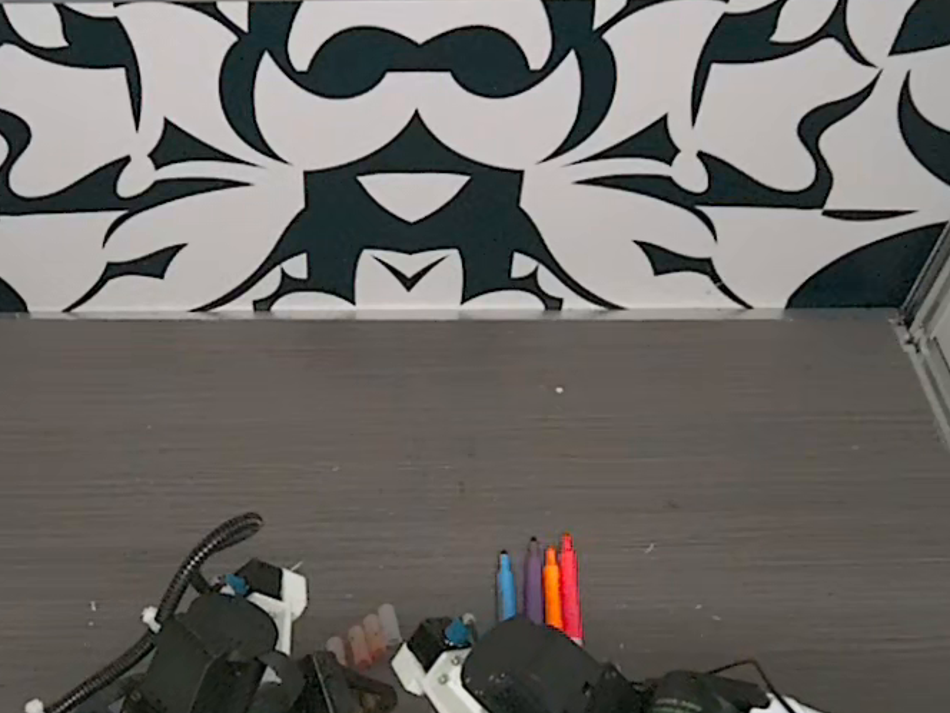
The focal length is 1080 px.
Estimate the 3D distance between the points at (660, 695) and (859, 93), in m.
0.729
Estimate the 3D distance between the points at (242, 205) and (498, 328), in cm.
32.5
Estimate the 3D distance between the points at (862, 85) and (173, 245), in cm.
72.7
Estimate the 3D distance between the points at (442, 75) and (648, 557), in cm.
50.5
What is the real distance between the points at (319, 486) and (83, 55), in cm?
47.0
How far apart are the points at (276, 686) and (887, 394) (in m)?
0.829
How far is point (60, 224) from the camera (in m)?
1.174
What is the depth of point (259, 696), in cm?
69.9
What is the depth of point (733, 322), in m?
1.254
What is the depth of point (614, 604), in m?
1.003
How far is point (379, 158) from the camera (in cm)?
112.3
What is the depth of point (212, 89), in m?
1.061
